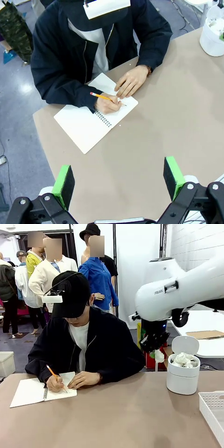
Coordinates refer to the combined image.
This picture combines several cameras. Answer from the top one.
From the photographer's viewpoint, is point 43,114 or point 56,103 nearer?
point 56,103

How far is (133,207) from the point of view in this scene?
505 mm

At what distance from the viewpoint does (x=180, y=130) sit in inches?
22.62

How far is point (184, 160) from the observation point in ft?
1.754

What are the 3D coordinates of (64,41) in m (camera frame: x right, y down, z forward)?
(-0.177, -0.268, 0.587)

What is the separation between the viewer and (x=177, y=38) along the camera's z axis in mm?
723

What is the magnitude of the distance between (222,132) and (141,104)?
33.7 cm

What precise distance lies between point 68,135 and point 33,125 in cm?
123.2

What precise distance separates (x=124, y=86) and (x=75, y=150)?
0.985ft

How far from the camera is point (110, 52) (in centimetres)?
69.0

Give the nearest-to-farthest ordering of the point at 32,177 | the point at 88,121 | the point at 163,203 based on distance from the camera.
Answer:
1. the point at 163,203
2. the point at 88,121
3. the point at 32,177

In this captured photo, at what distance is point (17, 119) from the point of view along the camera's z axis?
5.662 feet

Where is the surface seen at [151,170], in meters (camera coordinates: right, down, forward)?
(0.137, 0.196, 0.542)

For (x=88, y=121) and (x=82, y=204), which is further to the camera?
(x=88, y=121)

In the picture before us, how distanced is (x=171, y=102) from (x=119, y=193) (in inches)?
14.96

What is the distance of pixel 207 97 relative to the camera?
60.1cm

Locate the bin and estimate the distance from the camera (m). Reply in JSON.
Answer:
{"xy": [211, 38], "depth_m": 0.583}

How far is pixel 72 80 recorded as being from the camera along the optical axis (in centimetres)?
63.8
